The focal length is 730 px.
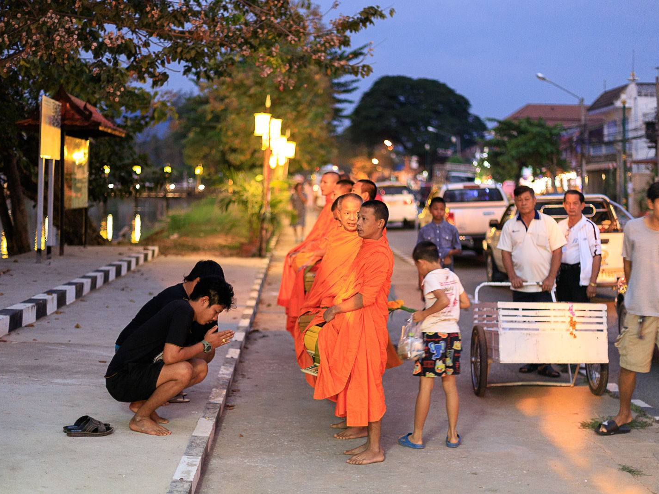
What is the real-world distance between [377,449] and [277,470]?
65cm

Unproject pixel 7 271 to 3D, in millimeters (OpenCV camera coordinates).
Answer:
(-4574, 348, 10428)

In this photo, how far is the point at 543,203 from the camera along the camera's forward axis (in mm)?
11751

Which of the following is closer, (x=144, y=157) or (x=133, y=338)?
(x=133, y=338)

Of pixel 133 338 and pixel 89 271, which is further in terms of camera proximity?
pixel 89 271

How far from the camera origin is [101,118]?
42.1ft

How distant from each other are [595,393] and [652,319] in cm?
139

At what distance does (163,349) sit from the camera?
467 cm

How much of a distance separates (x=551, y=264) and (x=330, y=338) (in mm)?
2770

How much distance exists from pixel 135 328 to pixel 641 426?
12.1 feet

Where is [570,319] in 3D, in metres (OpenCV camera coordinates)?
(1.92, 0.58, 5.85)

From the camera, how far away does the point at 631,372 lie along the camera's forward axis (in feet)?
17.1

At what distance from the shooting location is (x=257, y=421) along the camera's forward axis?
218 inches

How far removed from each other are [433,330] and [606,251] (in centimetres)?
670

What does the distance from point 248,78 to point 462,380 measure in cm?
2253

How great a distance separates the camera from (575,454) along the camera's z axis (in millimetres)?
4856

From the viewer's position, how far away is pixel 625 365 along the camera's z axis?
17.1 ft

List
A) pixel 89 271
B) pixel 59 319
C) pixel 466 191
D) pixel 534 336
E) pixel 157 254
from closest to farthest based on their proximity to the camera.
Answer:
pixel 534 336, pixel 59 319, pixel 89 271, pixel 157 254, pixel 466 191

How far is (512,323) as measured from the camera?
19.2ft

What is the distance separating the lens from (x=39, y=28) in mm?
8757

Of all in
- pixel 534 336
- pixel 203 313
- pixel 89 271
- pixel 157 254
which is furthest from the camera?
pixel 157 254

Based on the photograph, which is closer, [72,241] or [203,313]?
[203,313]

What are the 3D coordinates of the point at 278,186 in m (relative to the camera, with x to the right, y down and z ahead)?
(-1.30, -1.54, 18.80)
